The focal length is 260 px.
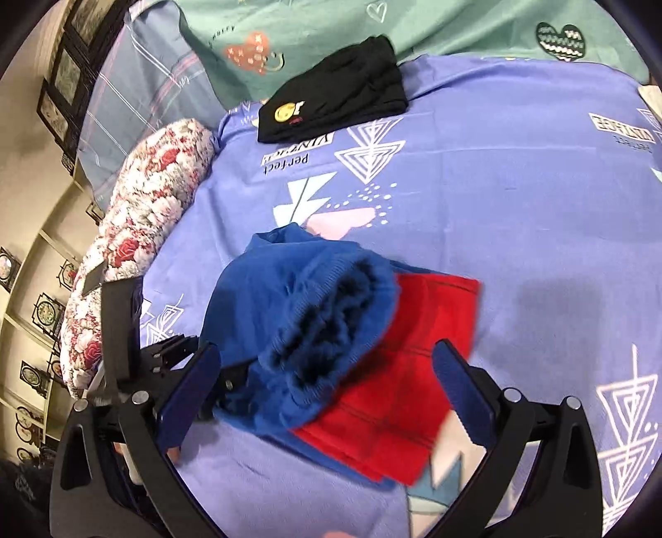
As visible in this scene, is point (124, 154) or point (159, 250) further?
point (124, 154)

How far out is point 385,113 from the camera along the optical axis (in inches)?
13.46

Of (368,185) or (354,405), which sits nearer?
(354,405)

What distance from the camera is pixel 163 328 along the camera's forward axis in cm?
36.9

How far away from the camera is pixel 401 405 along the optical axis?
147mm

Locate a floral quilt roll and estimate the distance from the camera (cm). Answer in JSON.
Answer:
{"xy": [137, 247], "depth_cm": 49.5}

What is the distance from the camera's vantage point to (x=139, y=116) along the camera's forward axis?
0.659m

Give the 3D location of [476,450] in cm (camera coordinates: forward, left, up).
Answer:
(11.7, -10.0, -12.2)

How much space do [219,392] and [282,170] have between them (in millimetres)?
372

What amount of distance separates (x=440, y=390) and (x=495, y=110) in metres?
0.368

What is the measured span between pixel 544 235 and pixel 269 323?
0.260m

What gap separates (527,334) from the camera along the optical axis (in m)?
0.144

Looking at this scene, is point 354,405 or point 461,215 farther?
point 461,215

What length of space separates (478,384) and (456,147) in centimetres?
30.1

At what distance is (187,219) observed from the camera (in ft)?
1.813

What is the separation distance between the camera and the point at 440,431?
13.2 cm

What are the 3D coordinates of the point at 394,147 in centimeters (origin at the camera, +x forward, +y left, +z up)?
(32.0, -9.3, 17.2)

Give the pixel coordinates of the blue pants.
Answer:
[322,314]

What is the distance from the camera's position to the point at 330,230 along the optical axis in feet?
0.993

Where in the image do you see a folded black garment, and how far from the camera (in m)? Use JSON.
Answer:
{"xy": [334, 94], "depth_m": 0.342}
